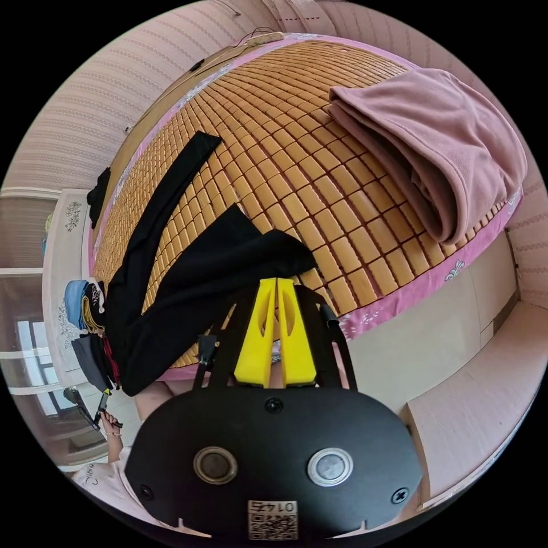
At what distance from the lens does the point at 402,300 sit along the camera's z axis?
0.498 feet

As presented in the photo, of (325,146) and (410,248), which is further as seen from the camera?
(325,146)

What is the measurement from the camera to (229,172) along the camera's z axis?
21.5cm

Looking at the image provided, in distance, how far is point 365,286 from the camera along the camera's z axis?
15.2cm

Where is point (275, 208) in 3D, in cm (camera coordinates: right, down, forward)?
(0.4, -8.7, 18.9)

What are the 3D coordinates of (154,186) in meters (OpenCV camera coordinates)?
(-0.319, -0.247, 0.318)

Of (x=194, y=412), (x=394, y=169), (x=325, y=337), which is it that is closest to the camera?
(x=194, y=412)

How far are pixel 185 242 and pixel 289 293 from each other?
23.7cm

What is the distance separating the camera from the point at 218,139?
0.728 feet

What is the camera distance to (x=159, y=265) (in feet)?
0.947

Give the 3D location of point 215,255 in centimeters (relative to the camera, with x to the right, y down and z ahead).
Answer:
(-7.9, -3.2, 21.2)

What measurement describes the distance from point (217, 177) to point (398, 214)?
261 millimetres

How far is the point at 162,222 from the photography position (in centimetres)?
27.5

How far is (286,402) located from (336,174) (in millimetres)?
212

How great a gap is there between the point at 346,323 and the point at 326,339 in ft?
0.390

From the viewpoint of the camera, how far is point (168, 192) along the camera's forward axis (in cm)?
26.7

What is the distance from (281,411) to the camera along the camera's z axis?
41 millimetres

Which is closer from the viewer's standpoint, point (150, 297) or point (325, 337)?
point (325, 337)

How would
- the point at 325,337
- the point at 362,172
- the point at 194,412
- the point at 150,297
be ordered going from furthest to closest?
the point at 150,297
the point at 362,172
the point at 325,337
the point at 194,412

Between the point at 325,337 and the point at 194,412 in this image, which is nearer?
the point at 194,412

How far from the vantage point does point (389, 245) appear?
0.460 feet

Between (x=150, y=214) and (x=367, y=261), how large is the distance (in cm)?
43.3
